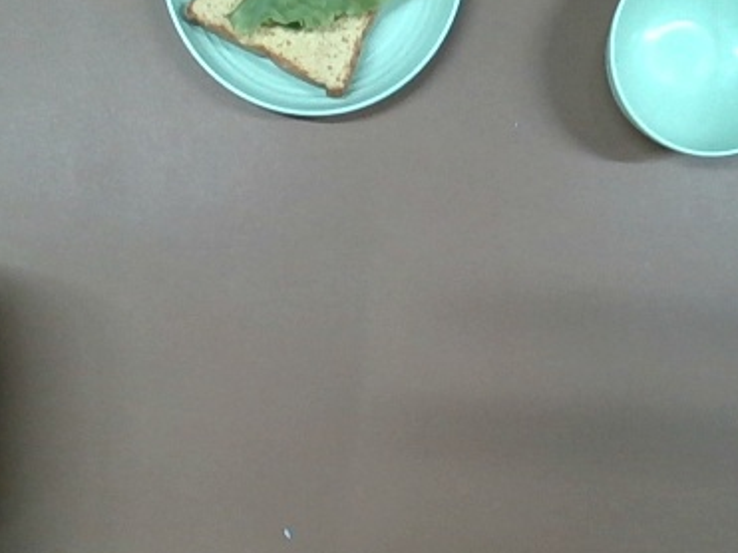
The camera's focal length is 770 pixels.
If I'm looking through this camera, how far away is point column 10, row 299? Around 548 millimetres.
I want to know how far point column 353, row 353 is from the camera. Around 555 millimetres.
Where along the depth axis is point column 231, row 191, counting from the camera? Around 545 millimetres.
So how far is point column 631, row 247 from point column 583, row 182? Around 58 millimetres.
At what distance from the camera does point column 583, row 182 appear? Around 549 millimetres.
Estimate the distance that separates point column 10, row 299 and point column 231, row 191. Around 179 millimetres.
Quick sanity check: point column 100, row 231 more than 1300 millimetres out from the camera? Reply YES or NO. NO.
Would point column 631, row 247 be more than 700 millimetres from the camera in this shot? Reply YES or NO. NO.
